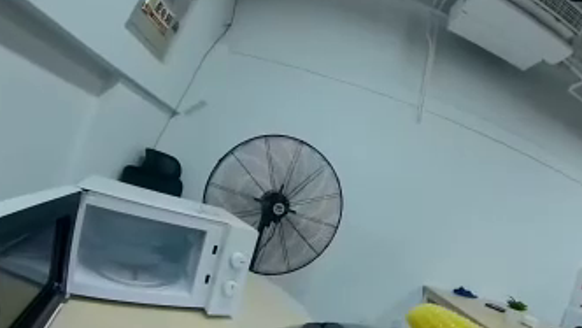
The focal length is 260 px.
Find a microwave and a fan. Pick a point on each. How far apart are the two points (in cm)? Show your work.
Microwave: at (97, 230), depth ≈ 61.3 cm
Fan: at (277, 185), depth ≈ 144.9 cm
Difference across the image ≈ 43.0 cm
Depth difference = 144.9 - 61.3 = 83.6 cm
Total distance = √(difference across the image² + depth difference²) = √(43.0² + 83.6²) = 94.0 cm
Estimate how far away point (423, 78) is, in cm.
201.7
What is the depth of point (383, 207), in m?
1.98
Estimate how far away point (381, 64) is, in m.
2.00
